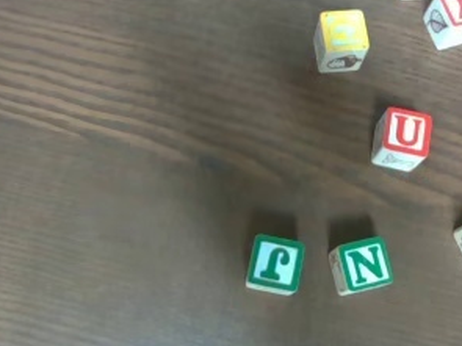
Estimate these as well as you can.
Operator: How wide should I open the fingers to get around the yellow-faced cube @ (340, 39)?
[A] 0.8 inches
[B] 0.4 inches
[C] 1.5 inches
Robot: [C]
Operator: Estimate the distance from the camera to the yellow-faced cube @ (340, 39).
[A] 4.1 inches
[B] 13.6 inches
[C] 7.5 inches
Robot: [B]
